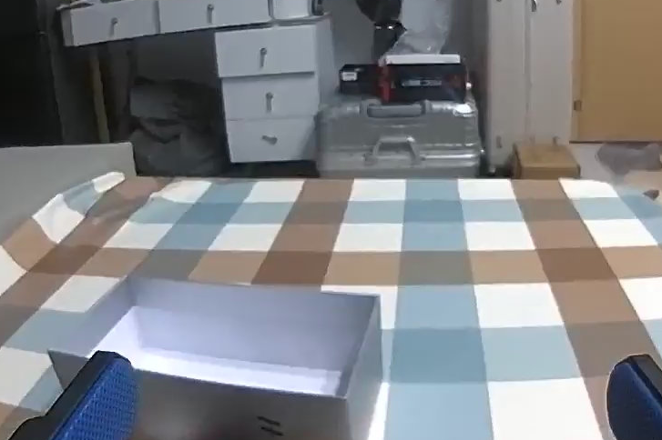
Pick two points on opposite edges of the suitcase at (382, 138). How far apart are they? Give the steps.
Real size ≈ 46.2 cm
Edge pixels: (318, 138), (479, 138)
Apparent size = 479 − 318 = 161 px
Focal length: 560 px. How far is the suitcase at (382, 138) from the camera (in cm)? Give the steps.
Distance = focal length × real size / apparent size = 560 × 46.2 / 161 = 160.7 cm
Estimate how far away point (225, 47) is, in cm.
176.7
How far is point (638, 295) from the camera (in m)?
0.421
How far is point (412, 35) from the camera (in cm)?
183.3
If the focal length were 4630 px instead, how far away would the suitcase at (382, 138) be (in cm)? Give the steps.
Distance = focal length × real size / apparent size = 4630 × 46.2 / 161 = 1328.6 cm
